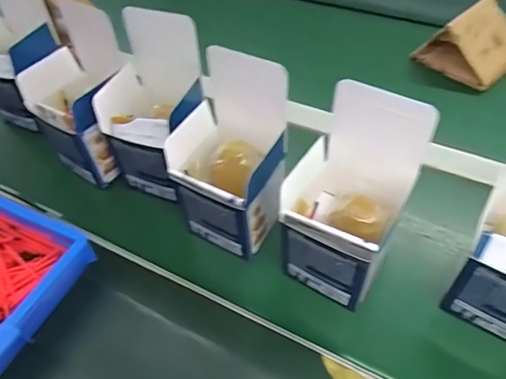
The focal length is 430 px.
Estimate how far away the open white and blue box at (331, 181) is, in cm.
37.4
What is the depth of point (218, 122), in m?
0.362
